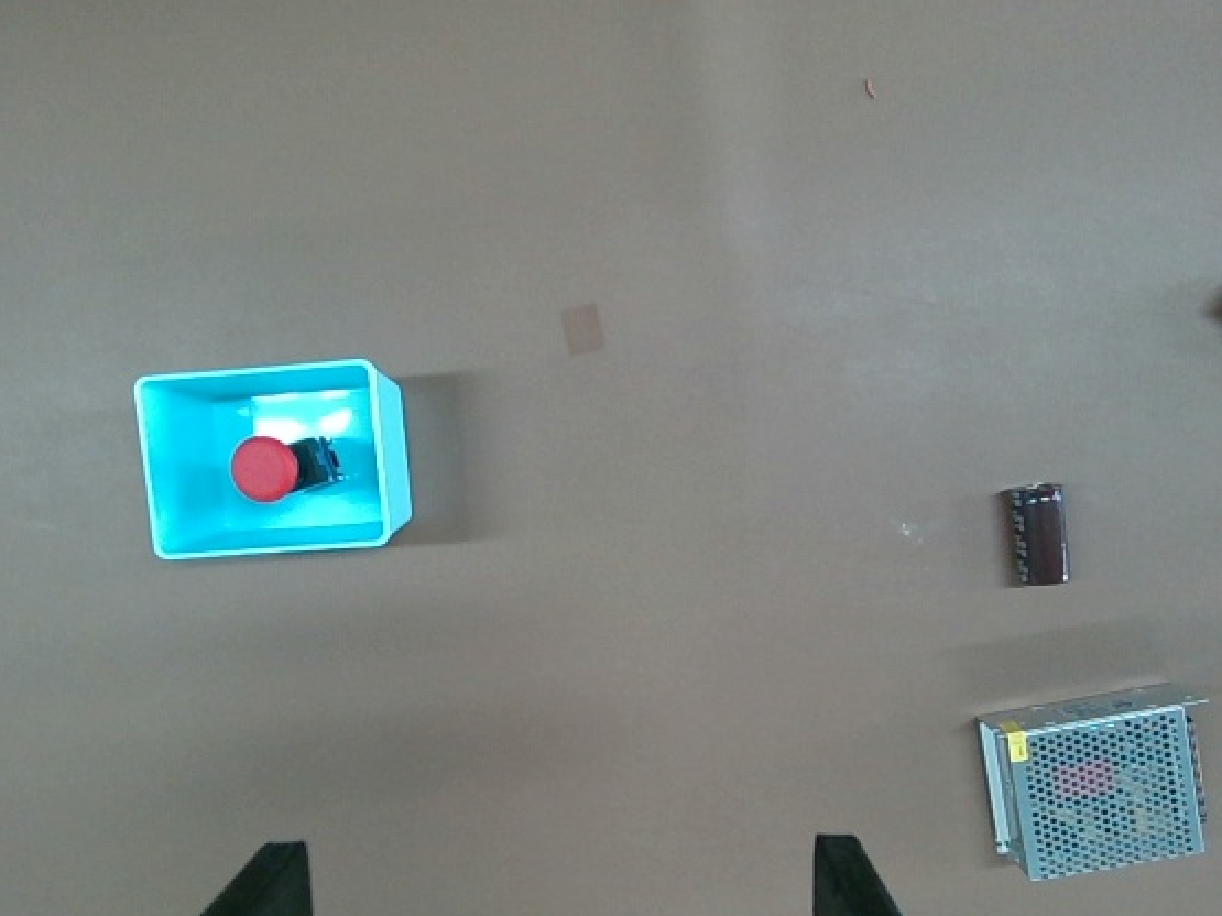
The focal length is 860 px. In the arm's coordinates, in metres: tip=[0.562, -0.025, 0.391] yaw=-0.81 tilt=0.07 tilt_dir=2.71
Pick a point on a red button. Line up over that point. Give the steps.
Red button: pixel (265, 465)
Where the gripper would land: (643, 561)
Gap right in the picture ≈ -0.212 m
Gap up in the picture ≈ 0.070 m
Picture right, in the arm's axes = (cos(yaw), sin(yaw)) = (cos(-0.81), sin(-0.81)) = (0.689, -0.724)
Picture up, in the arm's axes = (-sin(yaw), cos(yaw)) = (0.724, 0.689)
Move = gap right × picture right + gap up × picture up = -0.212 × (0.689, -0.724) + 0.070 × (0.724, 0.689) = (-0.095, 0.202) m
Target = tip + move = (0.562, -0.025) + (-0.095, 0.202) = (0.467, 0.177) m
Length of the move = √((-0.095)² + 0.202²) = 0.223 m
Lined up to begin with (within 0.02 m)? 0.223 ≥ 0.02, so no
